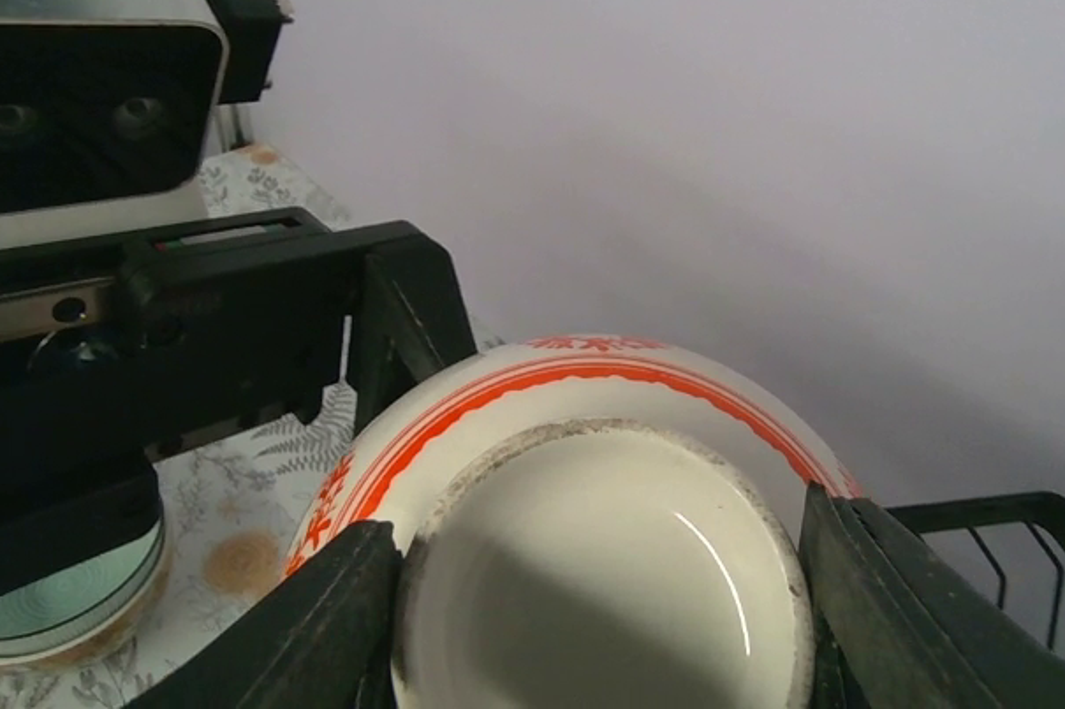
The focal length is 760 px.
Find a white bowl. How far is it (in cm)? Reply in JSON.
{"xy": [602, 593], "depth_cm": 9.6}
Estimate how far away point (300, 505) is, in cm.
51.5
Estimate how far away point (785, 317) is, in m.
0.422
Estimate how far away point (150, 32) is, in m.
0.116
